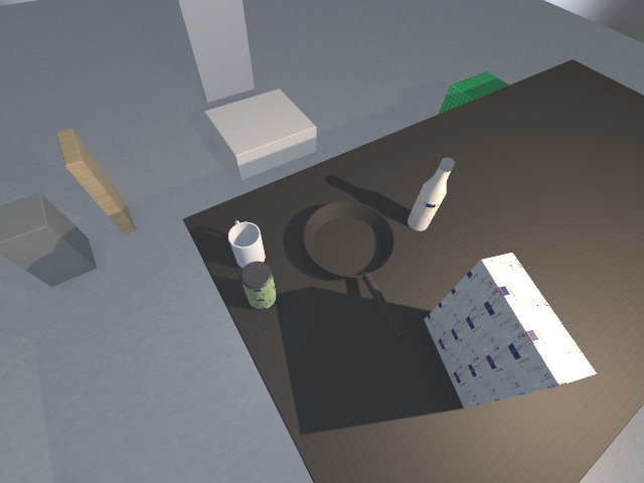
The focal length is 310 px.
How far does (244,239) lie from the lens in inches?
31.32

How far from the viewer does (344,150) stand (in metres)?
2.145

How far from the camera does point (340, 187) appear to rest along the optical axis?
0.963 metres

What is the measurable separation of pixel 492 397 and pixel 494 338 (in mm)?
120

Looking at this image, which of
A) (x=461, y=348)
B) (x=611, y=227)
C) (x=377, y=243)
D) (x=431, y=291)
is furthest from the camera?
(x=611, y=227)

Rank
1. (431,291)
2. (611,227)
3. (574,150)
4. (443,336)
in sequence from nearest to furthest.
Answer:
(443,336)
(431,291)
(611,227)
(574,150)

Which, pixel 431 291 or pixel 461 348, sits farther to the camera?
pixel 431 291

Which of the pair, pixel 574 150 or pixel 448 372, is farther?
pixel 574 150

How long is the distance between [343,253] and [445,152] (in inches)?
22.20

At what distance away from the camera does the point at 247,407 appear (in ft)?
4.122

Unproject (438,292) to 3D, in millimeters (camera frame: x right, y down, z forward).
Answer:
(293, 128, 780)

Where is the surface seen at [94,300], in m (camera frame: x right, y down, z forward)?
(-1.085, 0.280, 1.472)

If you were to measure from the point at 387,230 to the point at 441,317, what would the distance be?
272 millimetres

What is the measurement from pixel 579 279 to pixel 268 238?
83.6 cm

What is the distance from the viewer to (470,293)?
0.543 m

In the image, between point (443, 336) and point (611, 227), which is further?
point (611, 227)

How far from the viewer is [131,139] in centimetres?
210.6

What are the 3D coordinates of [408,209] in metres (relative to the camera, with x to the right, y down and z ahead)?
(0.257, -0.095, 0.926)

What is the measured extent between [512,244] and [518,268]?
443 mm

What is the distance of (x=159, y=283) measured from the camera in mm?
1536

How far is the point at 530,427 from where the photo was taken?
24.58 inches

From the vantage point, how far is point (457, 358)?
62.5cm

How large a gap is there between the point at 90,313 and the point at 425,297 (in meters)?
1.504
